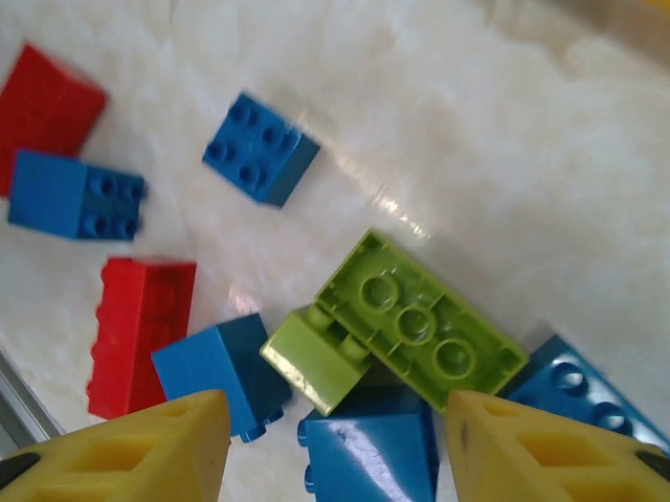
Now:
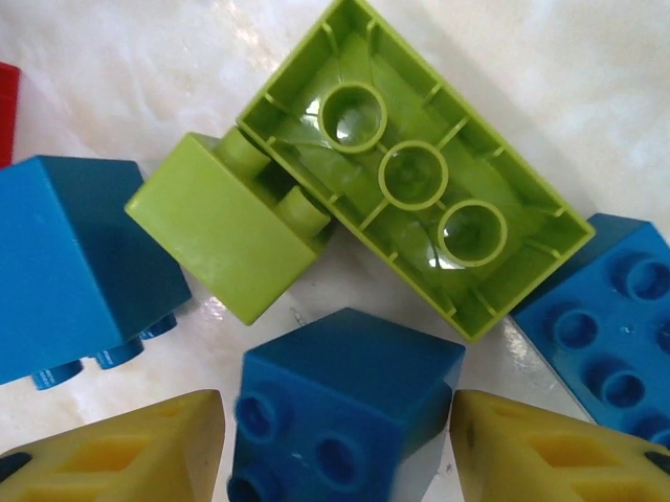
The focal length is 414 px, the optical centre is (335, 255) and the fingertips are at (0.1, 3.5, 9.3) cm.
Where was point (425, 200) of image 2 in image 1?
[423, 339]
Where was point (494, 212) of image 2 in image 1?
[464, 347]
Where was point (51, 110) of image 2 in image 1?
[211, 284]
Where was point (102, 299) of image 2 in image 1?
[246, 401]
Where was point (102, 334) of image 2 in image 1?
[245, 421]
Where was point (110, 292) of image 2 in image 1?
[250, 397]
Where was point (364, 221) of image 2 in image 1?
[389, 351]
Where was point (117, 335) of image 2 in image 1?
[253, 421]
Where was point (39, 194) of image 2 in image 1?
[215, 345]
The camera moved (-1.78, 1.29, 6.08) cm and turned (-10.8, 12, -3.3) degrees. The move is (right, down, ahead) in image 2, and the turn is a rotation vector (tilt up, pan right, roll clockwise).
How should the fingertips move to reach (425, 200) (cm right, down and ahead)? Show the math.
Same point in image 1: (423, 339)
Lens distortion: small
With the camera's turn undone = (423, 339) rotated by (10.8, -12, 3.3) degrees = (331, 261)
Parallax in x = 331 − 425 = -94 px
Pixels from centre = 331 − 335 = -4 px
Depth = (focal length × move right − pixels from centre × move ahead) ÷ parallax = (414 × (-1.78) − (-4) × 6.08) ÷ (-94) = (-736.92 − (-24.32)) ÷ (-94) = -712.6 ÷ (-94) = 7.6 cm
Right of the camera = (x − centre x) × depth ÷ focal length = (425 − 335) × 7.6 ÷ 414 = 1.7 cm
Down from the camera = (y − centre y) × depth ÷ focal length = (200 − 255) × 7.6 ÷ 414 = -1.0 cm
Offset = (right, down, depth) − fingertips = (1.7, -1.0, 7.6) − (0.1, 3.5, 9.3) = (1.6, -4.5, -1.7) cm
Is that point where the fingertips would close? no
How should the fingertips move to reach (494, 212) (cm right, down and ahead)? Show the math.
Same point in image 1: (464, 347)
Lens distortion: small
With the camera's turn undone = (464, 347) rotated by (10.8, -12, 3.3) degrees = (368, 270)
Parallax in x = 368 − 494 = -126 px
Pixels from centre = 368 − 335 = 33 px
Depth = (focal length × move right − pixels from centre × move ahead) ÷ parallax = (414 × (-1.78) − 33 × 6.08) ÷ (-126) = (-736.92 − 200.64) ÷ (-126) = -937.56 ÷ (-126) = 7.4 cm
Right of the camera = (x − centre x) × depth ÷ focal length = (494 − 335) × 7.4 ÷ 414 = 2.8 cm
Down from the camera = (y − centre y) × depth ÷ focal length = (212 − 255) × 7.4 ÷ 414 = -0.8 cm
Offset = (right, down, depth) − fingertips = (2.8, -0.8, 7.4) − (0.1, 3.5, 9.3) = (2.7, -4.3, -1.9) cm
Is that point where the fingertips would close? no
